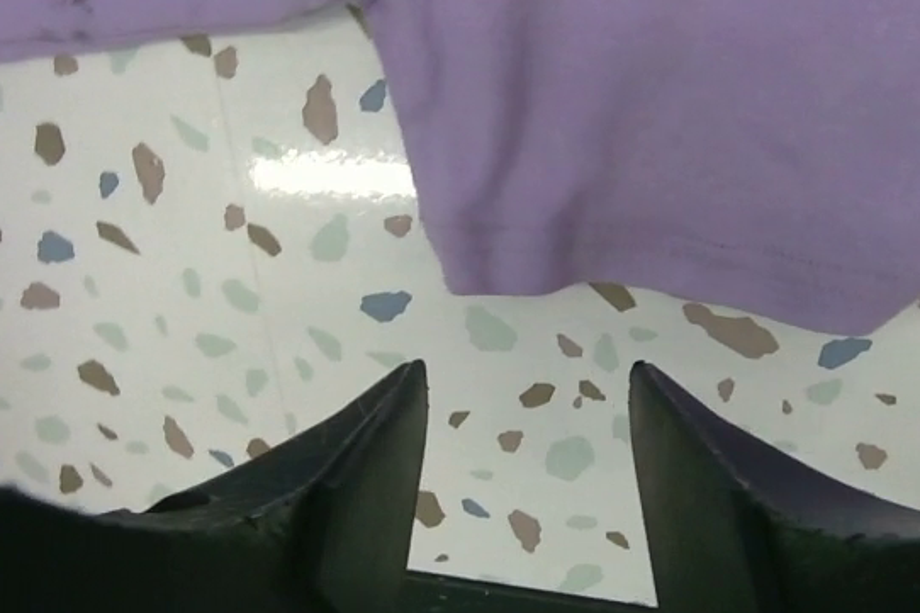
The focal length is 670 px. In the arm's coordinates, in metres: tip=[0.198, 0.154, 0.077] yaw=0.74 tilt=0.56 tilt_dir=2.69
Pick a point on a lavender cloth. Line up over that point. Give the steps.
Lavender cloth: pixel (762, 97)
Spot straight below the gripper: (578, 281)
Offset right in the picture ~ 0.049 m
Offset up in the picture ~ 0.057 m
Picture right, in the arm's axes = (cos(yaw), sin(yaw)) = (cos(0.74), sin(0.74)) = (0.738, 0.674)
Picture up, in the arm's axes = (-sin(yaw), cos(yaw)) = (-0.674, 0.738)
Move = offset right * picture right + offset up * picture up = 0.049 * (0.738, 0.674) + 0.057 * (-0.674, 0.738) = (-0.002, 0.075) m
Target = tip + move = (0.198, 0.154) + (-0.002, 0.075) = (0.196, 0.229) m
Length of the move = sqrt((-0.002)**2 + 0.075**2) = 0.075 m
Lined up already (within 0.02 m)? 0.075 >= 0.02, so no
